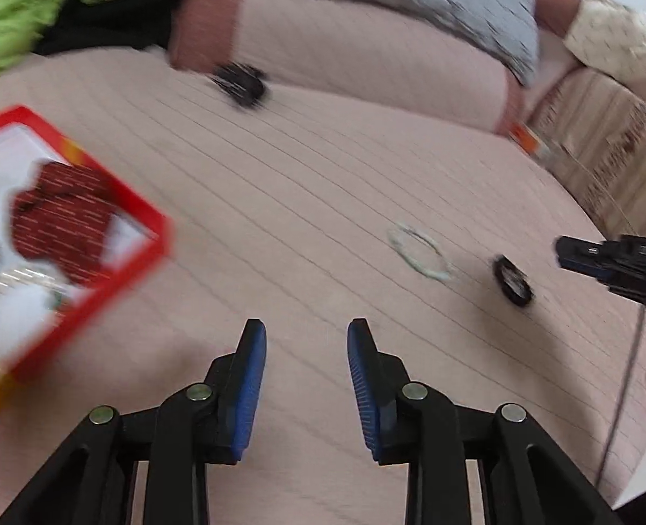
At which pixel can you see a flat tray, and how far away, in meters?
(45, 130), 0.196 meters

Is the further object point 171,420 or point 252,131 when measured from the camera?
point 252,131

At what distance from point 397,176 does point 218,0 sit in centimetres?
40.0

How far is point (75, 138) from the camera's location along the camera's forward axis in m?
0.235

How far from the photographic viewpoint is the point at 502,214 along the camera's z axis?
0.402 m

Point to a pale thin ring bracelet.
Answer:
(421, 253)

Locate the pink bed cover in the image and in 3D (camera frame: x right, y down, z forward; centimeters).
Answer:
(289,186), at (-2.9, -6.8, 28.6)

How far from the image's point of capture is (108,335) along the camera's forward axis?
0.148 meters

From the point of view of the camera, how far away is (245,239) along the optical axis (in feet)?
0.750

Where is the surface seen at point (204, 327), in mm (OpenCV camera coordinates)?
(-66, 37, 175)

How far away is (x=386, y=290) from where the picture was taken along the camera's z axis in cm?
24.2

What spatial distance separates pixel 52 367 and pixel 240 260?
0.138 m

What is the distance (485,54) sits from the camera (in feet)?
1.933

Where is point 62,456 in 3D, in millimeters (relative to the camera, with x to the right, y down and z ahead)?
(-57, 45, 46)

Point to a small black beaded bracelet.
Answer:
[513, 281]

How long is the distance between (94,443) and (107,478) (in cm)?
1.1

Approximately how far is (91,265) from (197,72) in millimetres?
428

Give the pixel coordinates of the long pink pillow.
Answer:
(364,51)

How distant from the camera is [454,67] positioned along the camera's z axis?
1.845 feet

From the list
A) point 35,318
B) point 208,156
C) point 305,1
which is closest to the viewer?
point 35,318

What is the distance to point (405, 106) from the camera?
0.586 meters

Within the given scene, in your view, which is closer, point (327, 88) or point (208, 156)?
point (208, 156)
